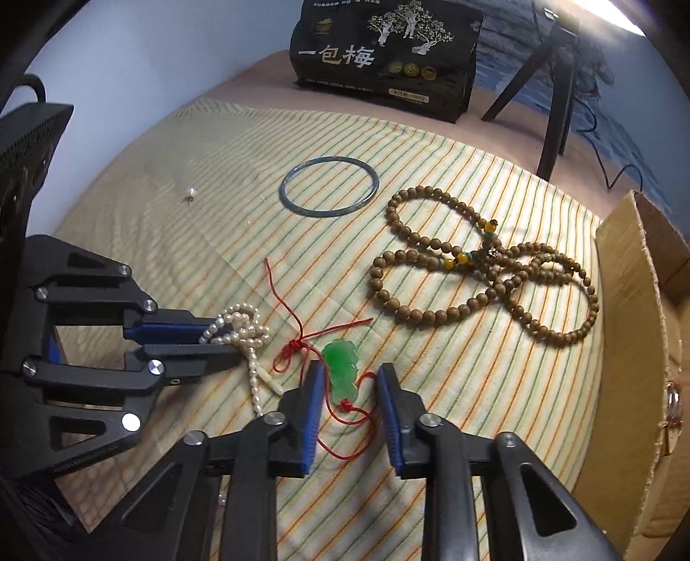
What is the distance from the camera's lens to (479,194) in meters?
0.17

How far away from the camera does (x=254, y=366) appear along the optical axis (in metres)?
0.12

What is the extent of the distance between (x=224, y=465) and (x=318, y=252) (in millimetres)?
120

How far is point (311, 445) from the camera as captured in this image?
0.239 ft

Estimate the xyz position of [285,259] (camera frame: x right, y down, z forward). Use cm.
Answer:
(-3.6, -2.3, 15.1)

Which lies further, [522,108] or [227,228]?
[522,108]

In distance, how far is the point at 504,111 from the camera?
0.857ft

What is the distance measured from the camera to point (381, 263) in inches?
5.51

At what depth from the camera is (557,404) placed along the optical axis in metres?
0.10

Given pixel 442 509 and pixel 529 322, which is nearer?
pixel 442 509

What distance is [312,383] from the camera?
102 millimetres

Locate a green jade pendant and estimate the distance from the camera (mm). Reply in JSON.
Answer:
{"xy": [342, 371], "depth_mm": 120}

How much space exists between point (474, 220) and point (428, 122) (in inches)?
6.02

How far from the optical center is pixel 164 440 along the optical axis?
0.11m

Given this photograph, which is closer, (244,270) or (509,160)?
(244,270)

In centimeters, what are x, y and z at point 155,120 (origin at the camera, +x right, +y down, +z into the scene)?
(-34.9, -32.7, 30.5)

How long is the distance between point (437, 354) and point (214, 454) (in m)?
0.10

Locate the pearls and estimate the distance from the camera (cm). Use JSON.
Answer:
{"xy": [241, 328], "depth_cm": 13.0}

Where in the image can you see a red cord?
(295, 345)

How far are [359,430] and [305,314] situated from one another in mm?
63
